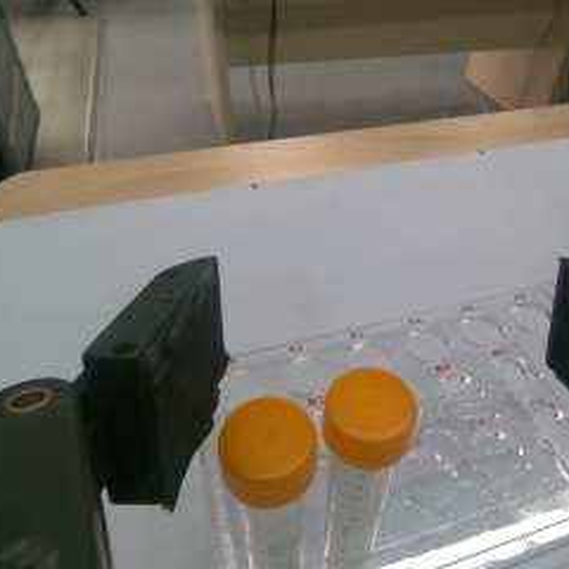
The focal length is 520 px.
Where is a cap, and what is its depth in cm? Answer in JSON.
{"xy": [266, 435], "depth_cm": 10.7}
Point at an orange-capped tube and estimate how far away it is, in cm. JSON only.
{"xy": [371, 408], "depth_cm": 11.4}
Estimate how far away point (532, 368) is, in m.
0.189
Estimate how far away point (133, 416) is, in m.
0.070
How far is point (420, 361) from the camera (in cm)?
18.9
